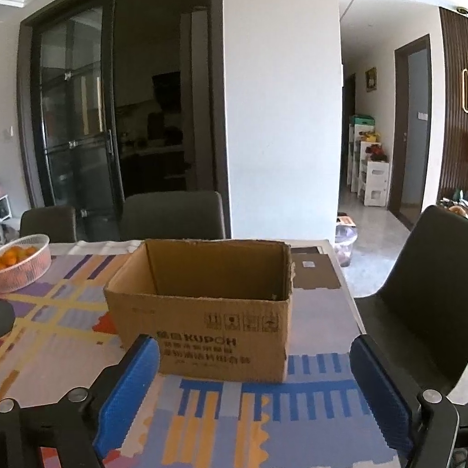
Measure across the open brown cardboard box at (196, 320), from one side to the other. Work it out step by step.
Actual size ≈ 20.6 cm
Opposite edges: (194, 377), (200, 239)
Size in pixels = √((200 - 194)² + (377 - 239)²) = 138 px
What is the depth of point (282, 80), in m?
1.210
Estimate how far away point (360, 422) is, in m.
0.299
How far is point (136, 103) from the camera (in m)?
3.160
